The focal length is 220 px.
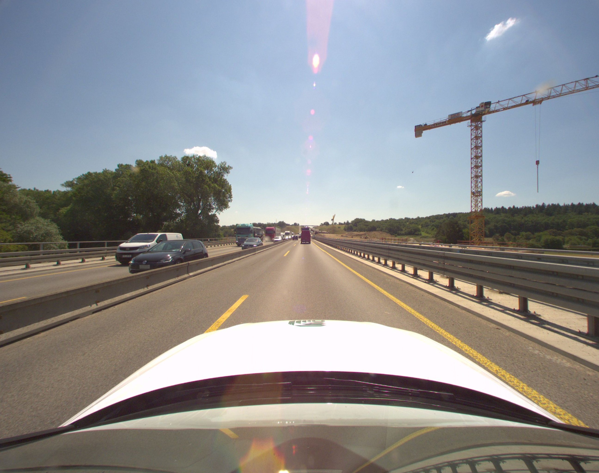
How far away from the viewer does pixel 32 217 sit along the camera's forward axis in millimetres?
44983

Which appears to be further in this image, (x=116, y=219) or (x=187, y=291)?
(x=116, y=219)

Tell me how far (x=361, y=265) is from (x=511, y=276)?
776 cm

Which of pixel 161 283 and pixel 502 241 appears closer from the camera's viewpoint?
pixel 161 283

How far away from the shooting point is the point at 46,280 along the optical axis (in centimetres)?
839

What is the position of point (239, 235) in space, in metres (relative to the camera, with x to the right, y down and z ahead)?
(-10.32, 0.11, 36.11)

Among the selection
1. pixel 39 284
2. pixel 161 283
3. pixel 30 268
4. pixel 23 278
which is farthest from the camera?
pixel 30 268

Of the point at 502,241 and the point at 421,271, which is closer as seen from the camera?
the point at 421,271

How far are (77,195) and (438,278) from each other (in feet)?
361

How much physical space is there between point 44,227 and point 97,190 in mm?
34194

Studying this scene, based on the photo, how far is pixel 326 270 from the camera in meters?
10.0

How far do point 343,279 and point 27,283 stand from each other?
11.2 metres

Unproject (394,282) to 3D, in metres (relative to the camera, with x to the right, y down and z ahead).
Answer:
(2.94, 1.51, 7.26)

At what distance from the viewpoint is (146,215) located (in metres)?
63.1

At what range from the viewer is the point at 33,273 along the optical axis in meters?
10.1

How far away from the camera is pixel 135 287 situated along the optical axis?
19.2 feet

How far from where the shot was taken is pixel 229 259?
1316 cm

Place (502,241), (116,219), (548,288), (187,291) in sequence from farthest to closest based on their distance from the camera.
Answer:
(116,219) → (502,241) → (187,291) → (548,288)

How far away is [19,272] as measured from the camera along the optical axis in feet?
32.4

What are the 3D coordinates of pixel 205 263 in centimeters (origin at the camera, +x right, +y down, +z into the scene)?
(-439, 126, 1003)

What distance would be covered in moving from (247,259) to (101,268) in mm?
7615

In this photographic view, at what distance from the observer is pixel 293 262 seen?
13.0 m

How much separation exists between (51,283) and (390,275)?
39.4ft
